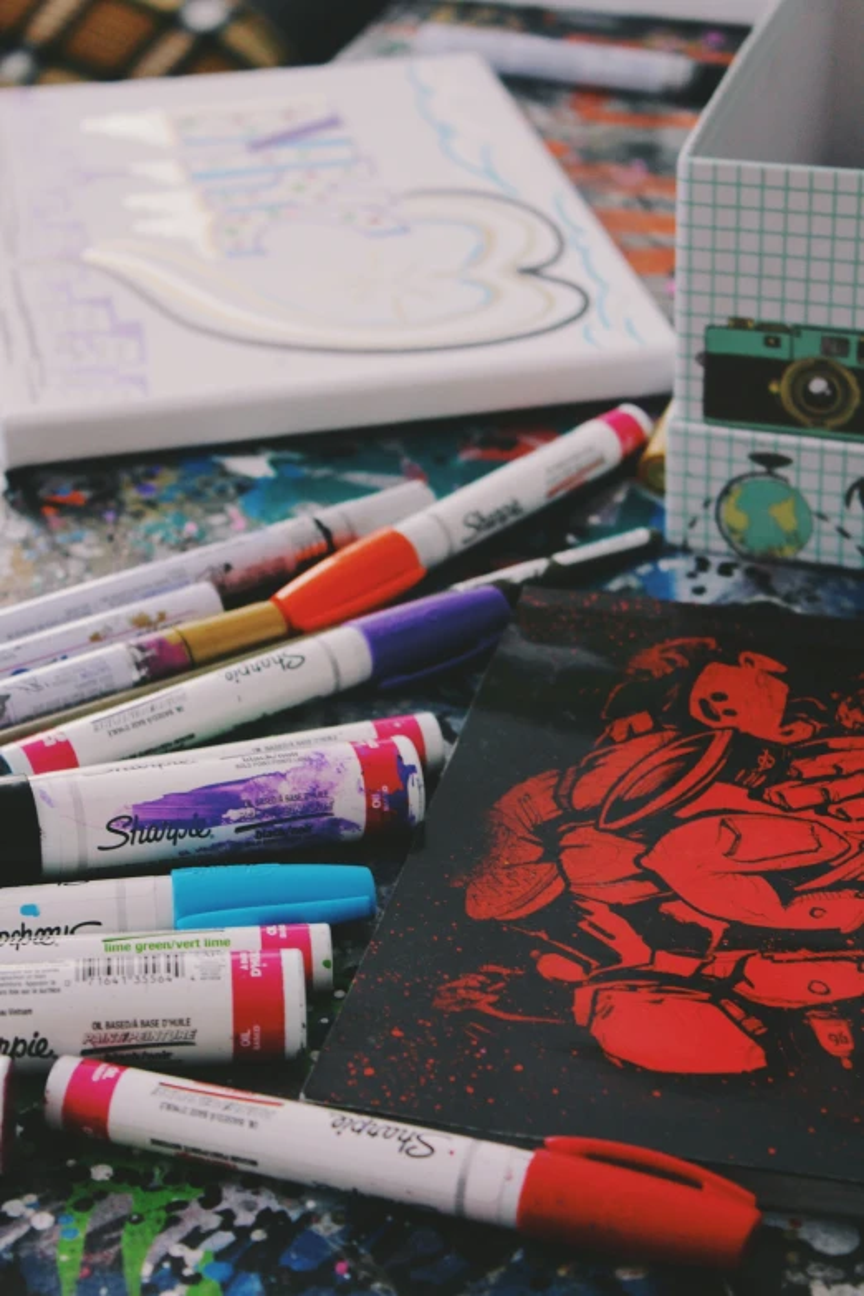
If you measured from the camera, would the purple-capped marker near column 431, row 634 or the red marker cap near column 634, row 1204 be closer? the red marker cap
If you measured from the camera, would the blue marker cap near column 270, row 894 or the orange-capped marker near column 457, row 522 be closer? the blue marker cap
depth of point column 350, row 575 63 centimetres
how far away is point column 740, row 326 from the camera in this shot 62 centimetres
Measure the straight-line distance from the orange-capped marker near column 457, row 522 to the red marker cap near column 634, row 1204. 24 centimetres
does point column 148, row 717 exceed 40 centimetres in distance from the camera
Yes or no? yes
